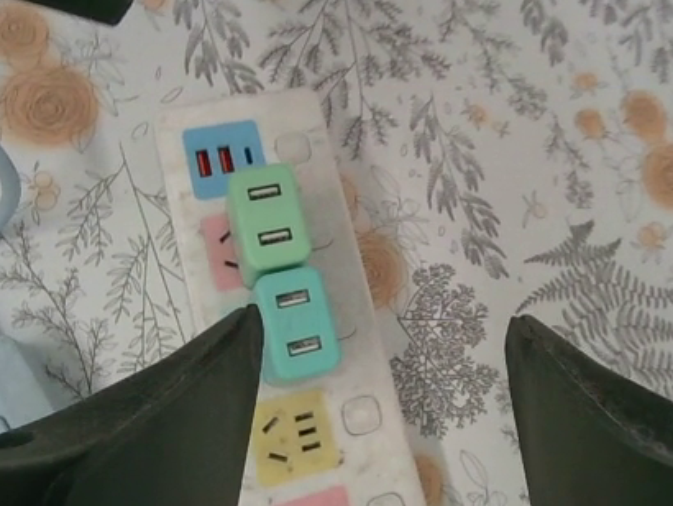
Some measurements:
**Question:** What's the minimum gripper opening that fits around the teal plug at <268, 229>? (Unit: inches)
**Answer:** Close to 1.1 inches.

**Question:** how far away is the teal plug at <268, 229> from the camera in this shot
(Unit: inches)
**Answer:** Depth: 9.6 inches.

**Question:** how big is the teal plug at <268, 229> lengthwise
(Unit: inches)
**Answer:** It's 1.6 inches long.

